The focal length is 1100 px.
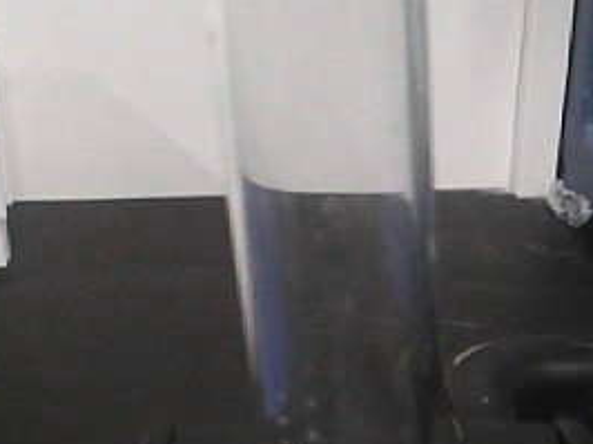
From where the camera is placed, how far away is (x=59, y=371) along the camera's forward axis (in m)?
0.49

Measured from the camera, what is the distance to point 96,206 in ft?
2.14

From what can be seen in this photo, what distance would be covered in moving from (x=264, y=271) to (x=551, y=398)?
39.7 centimetres

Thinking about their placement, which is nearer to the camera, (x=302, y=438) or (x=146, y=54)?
(x=302, y=438)

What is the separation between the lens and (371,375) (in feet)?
0.33

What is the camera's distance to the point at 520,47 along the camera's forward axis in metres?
0.64

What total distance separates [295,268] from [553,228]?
54.4cm

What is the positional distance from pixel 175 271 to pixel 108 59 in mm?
136

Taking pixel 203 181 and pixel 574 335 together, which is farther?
pixel 203 181

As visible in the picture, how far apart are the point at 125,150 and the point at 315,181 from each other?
568mm

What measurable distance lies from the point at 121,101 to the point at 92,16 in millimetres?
51

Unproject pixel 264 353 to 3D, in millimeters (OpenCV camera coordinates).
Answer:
(-3, 12, 103)

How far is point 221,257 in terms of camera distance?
59.2 centimetres

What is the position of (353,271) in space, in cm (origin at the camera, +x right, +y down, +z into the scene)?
(0.5, 0.5, 9.9)

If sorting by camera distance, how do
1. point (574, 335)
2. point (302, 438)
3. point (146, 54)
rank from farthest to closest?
point (146, 54) > point (574, 335) > point (302, 438)

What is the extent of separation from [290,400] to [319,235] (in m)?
0.02

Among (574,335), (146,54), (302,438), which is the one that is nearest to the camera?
(302,438)

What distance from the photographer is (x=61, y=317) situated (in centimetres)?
53.2

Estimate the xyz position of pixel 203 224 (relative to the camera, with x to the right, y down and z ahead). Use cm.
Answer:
(-5.2, 0.2, 62.8)

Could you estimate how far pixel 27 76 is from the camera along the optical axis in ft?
2.07

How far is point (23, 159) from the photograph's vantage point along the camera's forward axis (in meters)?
0.65

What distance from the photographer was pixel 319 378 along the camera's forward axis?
4.00 inches
